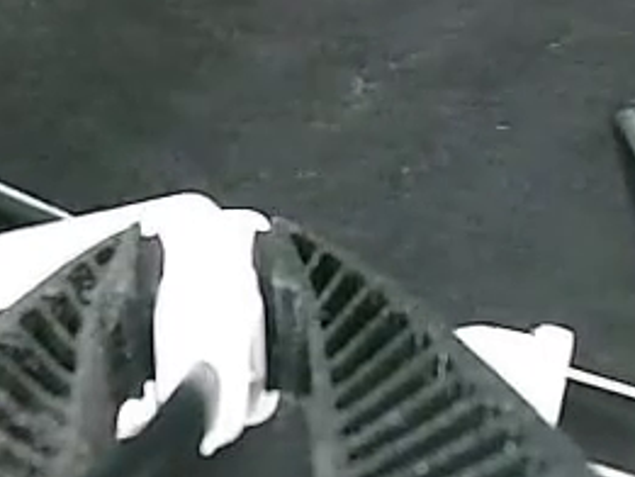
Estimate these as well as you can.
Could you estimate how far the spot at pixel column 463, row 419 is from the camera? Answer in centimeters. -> 10.0 centimeters.
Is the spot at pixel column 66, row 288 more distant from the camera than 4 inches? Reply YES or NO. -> YES.
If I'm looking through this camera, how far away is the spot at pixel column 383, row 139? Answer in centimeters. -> 18.4 centimeters.
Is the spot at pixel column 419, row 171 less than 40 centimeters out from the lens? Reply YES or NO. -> YES.
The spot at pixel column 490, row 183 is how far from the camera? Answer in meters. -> 0.185 meters.
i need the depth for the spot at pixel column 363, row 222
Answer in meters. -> 0.181 meters.
